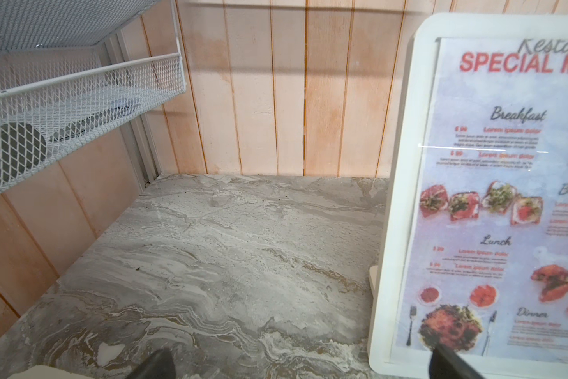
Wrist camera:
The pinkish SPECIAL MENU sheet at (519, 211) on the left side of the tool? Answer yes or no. no
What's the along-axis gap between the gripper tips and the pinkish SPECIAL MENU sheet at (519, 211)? about 0.072 m
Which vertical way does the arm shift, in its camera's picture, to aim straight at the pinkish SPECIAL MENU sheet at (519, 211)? up
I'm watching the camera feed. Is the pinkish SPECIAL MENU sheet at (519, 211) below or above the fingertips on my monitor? above
